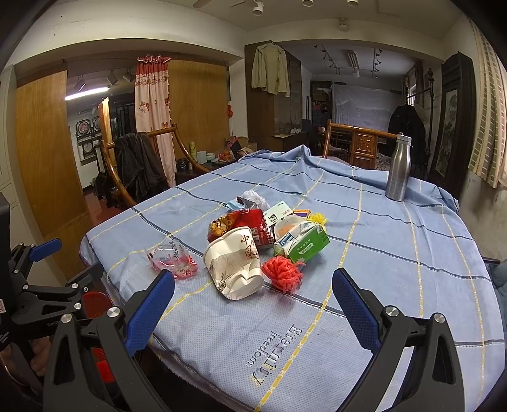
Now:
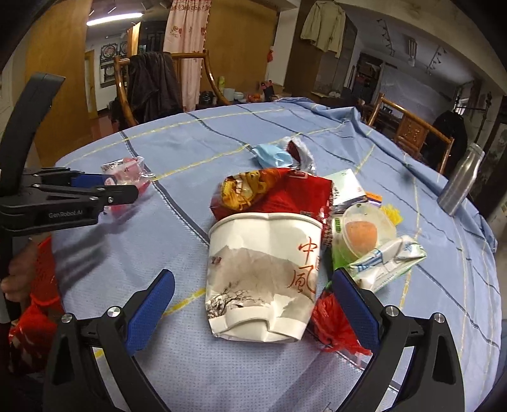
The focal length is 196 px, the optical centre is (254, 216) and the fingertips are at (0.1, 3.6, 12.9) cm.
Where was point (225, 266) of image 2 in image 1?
[216, 267]
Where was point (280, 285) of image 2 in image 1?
[243, 261]
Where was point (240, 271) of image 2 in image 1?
[223, 266]
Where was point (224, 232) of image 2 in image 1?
[209, 253]
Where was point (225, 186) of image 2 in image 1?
[212, 225]
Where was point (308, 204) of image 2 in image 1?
[252, 224]
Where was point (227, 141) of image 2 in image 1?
[209, 203]
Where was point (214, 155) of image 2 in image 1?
[203, 214]
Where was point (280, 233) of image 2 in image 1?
[230, 240]
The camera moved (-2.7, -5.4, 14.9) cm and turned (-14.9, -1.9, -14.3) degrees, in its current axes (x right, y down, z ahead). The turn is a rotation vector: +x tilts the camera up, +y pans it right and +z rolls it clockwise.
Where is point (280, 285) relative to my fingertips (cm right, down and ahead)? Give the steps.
Match in image 1: (243, 261)
Lens distortion: small
With the camera's turn undone = (243, 261) rotated by (14.9, 1.9, 14.3) degrees = (245, 207)
Shift in y = 207 − 285 = -78 px
Pixels from centre = 207 − 216 = -9 px
Depth = (focal length × move down − pixels from centre × move ahead) ÷ shift = (196 × (-5.4) − (-9) × 14.9) ÷ (-78) = (-1058.4 − (-134.1)) ÷ (-78) = -924.3 ÷ (-78) = 11.8 cm
Right of the camera ≈ 1.7 cm
Down from the camera ≈ 4.4 cm
From the fingertips = (right, down, depth) − fingertips = (1.7, 4.4, 11.8) − (0.1, 3.6, 12.9) = (1.6, 0.8, -1.1) cm
Between the fingers? yes
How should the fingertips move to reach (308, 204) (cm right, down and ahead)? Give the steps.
Match in image 1: (252, 224)
Lens distortion: small
With the camera's turn undone = (252, 224) rotated by (14.9, 1.9, 14.3) degrees = (263, 173)
Shift in x = 263 − 308 = -45 px
Pixels from centre = 263 − 254 = 9 px
Depth = (focal length × move right − pixels from centre × move ahead) ÷ shift = (196 × (-2.7) − 9 × 14.9) ÷ (-45) = (-529.2 − 134.1) ÷ (-45) = -663.3 ÷ (-45) = 14.7 cm
Right of the camera = (x − centre x) × depth ÷ focal length = (308 − 254) × 14.7 ÷ 196 = 4.0 cm
Down from the camera = (y − centre y) × depth ÷ focal length = (204 − 216) × 14.7 ÷ 196 = -0.9 cm
From the fingertips = (right, down, depth) − fingertips = (4.0, -0.9, 14.7) − (0.1, 3.6, 12.9) = (3.9, -4.5, 1.8) cm
Between the fingers? no
